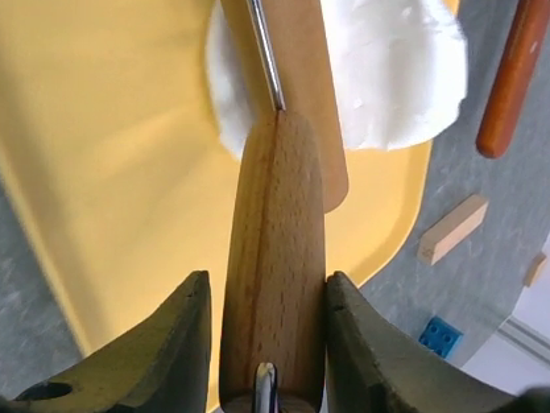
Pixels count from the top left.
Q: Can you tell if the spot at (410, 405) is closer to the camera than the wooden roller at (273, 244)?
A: yes
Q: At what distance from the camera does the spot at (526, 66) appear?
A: 0.338m
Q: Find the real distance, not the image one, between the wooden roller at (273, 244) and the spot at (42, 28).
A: 0.085m
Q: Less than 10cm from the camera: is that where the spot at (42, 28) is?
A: no
